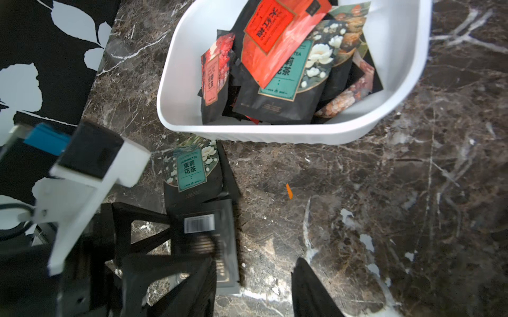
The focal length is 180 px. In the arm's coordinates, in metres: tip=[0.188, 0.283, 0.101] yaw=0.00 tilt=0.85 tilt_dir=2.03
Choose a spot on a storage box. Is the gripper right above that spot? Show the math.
Storage box: pixel (397, 25)
Going straight down, the gripper lands at: (294, 243)
Error right in the picture ≈ 0.104 m
Error up in the picture ≈ 0.167 m
Picture right, in the arm's axes = (cos(yaw), sin(yaw)) = (cos(0.00), sin(0.00)) = (1.000, 0.000)
Picture up, in the arm's axes = (-sin(yaw), cos(yaw)) = (0.000, 1.000)
Move = error right × picture right + error up × picture up = 0.104 × (1.000, 0.000) + 0.167 × (0.000, 1.000) = (0.104, 0.167) m
New position = tip + move = (0.188, 0.283) + (0.104, 0.167) = (0.292, 0.450) m
Distance to move = √(0.104² + 0.167²) = 0.197 m
Lined up (within 0.02 m)? 0.197 ≥ 0.02, so no
